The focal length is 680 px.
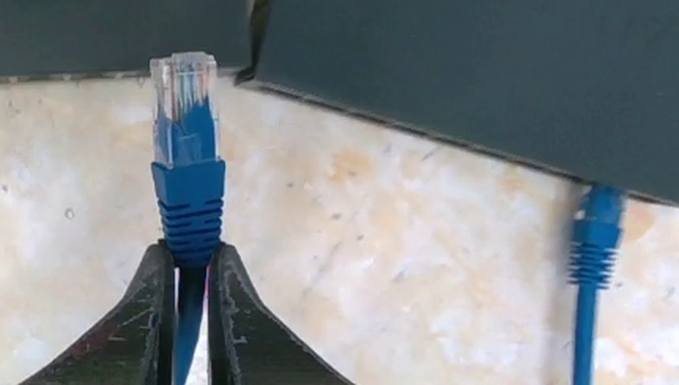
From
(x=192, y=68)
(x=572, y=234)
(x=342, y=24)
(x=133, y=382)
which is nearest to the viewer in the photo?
(x=133, y=382)

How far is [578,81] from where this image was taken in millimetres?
227

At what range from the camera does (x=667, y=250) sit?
0.908 feet

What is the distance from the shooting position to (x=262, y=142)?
0.21 m

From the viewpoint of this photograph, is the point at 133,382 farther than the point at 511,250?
No

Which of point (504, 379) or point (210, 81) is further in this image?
point (504, 379)

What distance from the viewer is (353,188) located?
0.23m

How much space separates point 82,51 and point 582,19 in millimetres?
153

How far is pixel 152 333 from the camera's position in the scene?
9.1cm

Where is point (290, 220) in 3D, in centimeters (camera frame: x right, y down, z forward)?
(-1.6, 0.9, 21.9)

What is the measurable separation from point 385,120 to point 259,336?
0.12 m

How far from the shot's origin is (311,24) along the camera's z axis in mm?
192

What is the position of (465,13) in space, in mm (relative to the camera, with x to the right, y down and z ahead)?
(36, -53, 210)

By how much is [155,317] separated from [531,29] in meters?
0.16

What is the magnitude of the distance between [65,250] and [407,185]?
0.11 metres

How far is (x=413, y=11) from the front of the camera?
20.4 centimetres

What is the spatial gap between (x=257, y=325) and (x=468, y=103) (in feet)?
0.44

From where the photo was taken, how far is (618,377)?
0.27m

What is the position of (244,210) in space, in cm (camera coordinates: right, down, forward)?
(-3.0, 0.6, 21.3)

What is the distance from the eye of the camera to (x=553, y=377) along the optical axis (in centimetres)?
26.1

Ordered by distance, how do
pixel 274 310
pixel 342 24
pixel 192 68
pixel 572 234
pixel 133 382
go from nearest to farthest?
pixel 133 382
pixel 192 68
pixel 342 24
pixel 274 310
pixel 572 234

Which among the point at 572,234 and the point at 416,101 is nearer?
the point at 416,101
